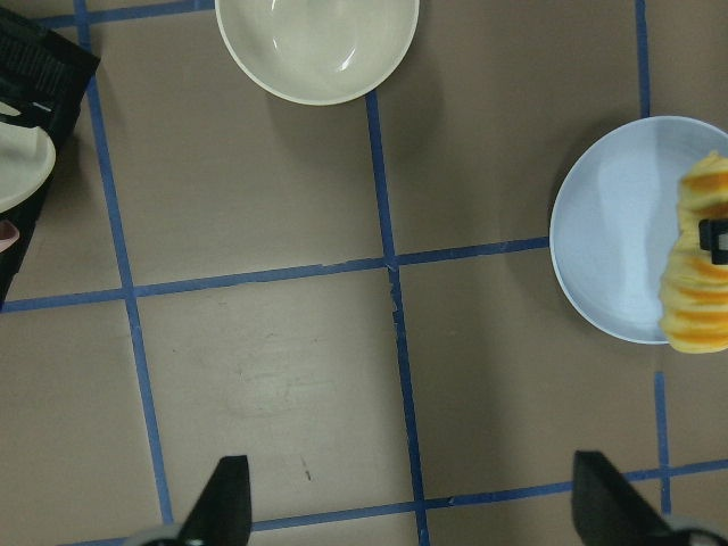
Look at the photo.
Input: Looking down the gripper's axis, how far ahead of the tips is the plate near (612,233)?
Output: 334 millimeters
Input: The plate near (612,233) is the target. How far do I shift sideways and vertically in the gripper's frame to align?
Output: Right 210 millimeters, then up 58 millimeters
